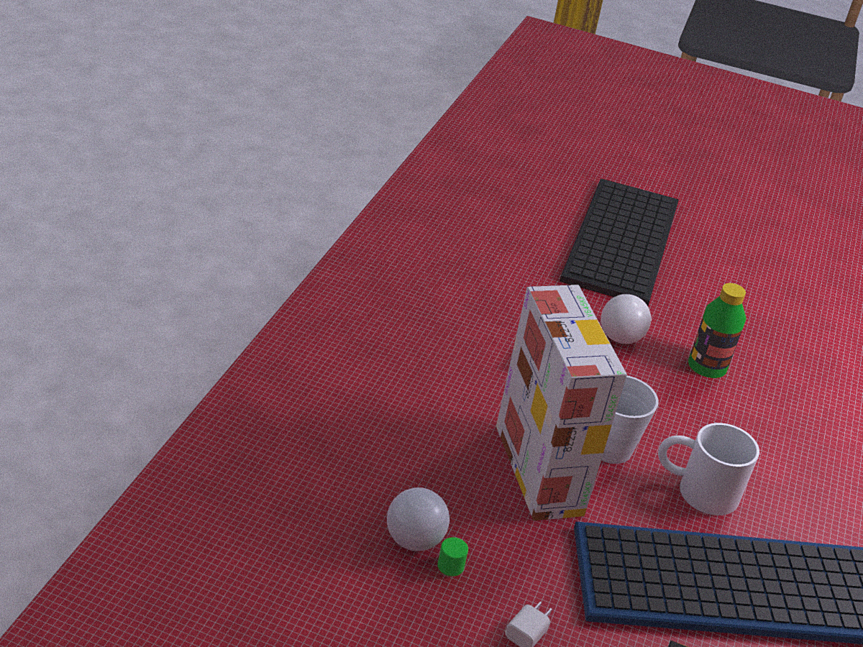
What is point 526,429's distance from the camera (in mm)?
1357

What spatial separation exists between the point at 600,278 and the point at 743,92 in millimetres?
793

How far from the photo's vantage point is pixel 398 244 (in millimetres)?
1747

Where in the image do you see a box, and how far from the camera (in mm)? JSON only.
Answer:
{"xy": [559, 401], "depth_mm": 1253}

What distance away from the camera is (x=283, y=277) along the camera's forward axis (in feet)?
9.12

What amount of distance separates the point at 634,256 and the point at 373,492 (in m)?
0.63

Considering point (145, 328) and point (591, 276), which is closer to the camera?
point (591, 276)

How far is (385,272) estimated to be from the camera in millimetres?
1686

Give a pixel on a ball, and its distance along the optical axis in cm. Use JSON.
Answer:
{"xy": [418, 519], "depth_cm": 124.8}

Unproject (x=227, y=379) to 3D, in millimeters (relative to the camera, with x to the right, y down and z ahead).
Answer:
(-249, 68, 1467)

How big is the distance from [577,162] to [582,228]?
0.23 metres

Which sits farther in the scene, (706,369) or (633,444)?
(706,369)

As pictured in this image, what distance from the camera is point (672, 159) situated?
6.752 feet

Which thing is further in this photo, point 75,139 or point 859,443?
point 75,139

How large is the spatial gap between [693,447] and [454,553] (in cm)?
32.1

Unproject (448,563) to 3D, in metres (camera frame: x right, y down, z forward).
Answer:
(0.018, 0.251, 1.256)

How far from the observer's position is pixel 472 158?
1972 mm

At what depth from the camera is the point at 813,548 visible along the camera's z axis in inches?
52.97

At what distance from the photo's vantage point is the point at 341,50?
12.333 ft
